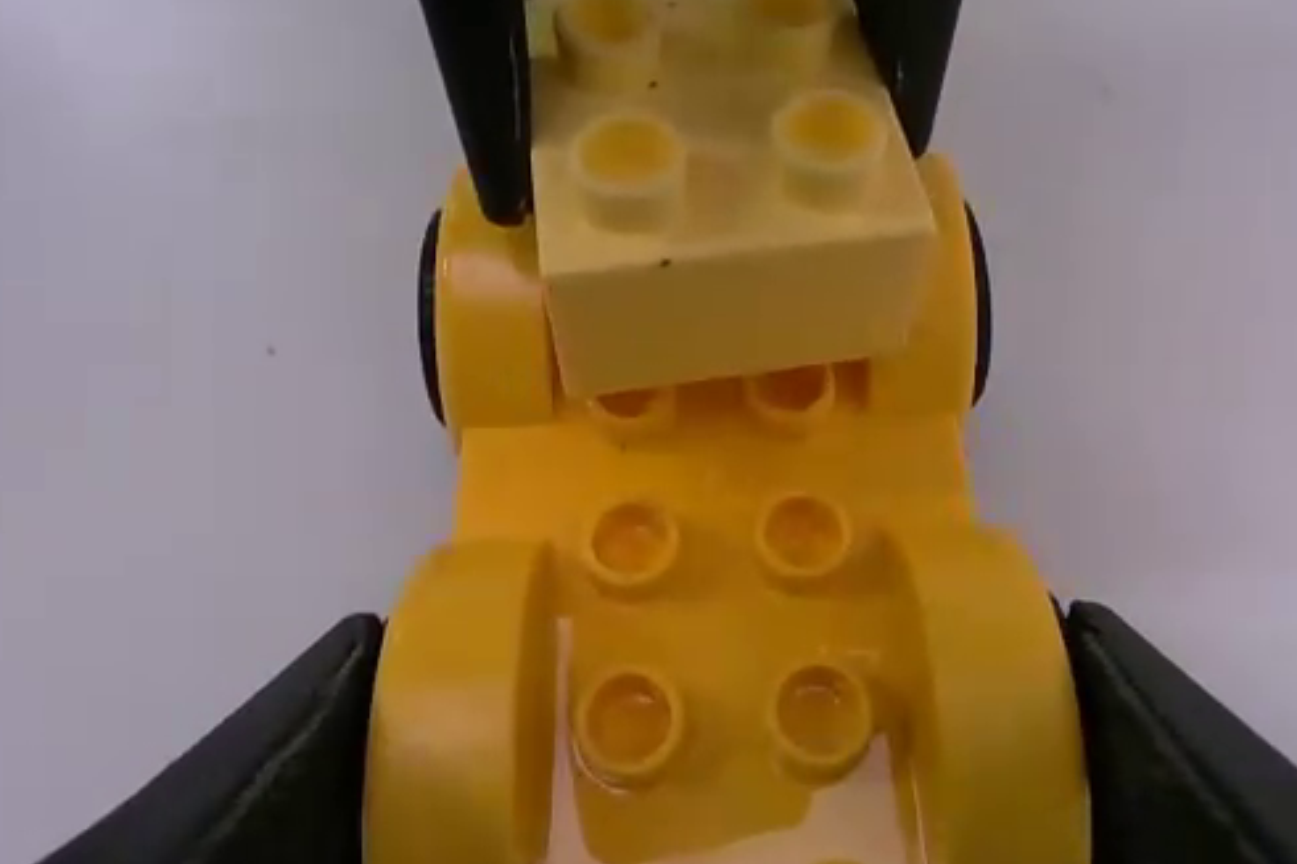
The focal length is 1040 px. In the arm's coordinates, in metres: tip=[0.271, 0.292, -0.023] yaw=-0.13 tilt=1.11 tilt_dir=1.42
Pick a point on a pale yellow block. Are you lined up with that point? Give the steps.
Pale yellow block: pixel (735, 225)
Going straight down, the gripper lands at: (732, 672)
Error right in the image ≈ -0.001 m
Error up in the image ≈ 0.028 m
Image right, in the arm's axes = (cos(yaw), sin(yaw)) = (cos(-0.13), sin(-0.13)) = (0.992, -0.130)
Image up, in the arm's axes = (-sin(yaw), cos(yaw)) = (0.130, 0.992)
Move = error right × image right + error up × image up = -0.001 × (0.992, -0.130) + 0.028 × (0.130, 0.992) = (0.003, 0.028) m
New position = tip + move = (0.271, 0.292) + (0.003, 0.028) = (0.274, 0.320) m
Distance to move = √(0.003² + 0.028²) = 0.028 m
Lined up (within 0.02 m)? 0.028 ≥ 0.02, so no
